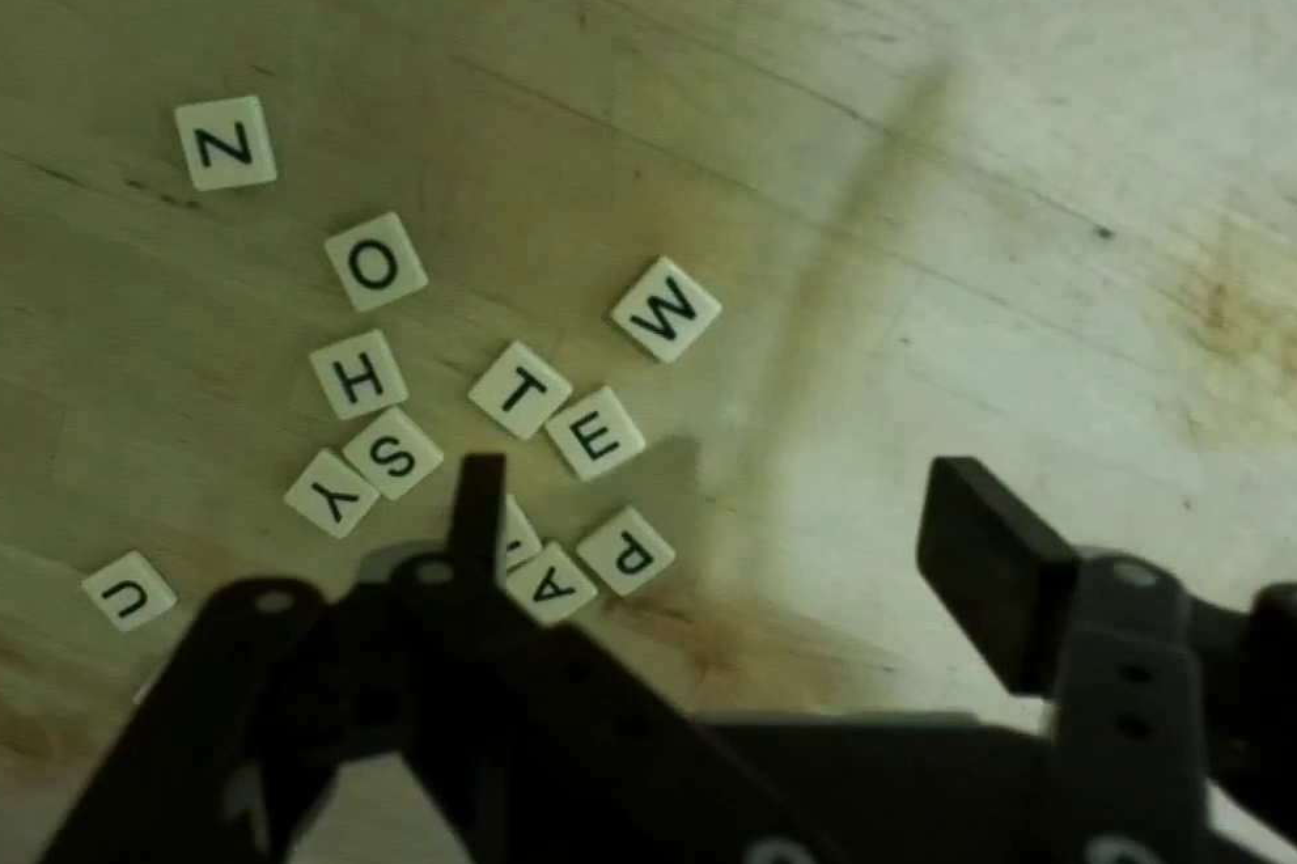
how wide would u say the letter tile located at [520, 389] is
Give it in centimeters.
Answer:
1.9 cm
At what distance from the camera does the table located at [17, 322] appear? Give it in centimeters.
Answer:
23.7 cm
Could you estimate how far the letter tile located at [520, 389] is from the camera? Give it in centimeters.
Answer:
23.3 cm
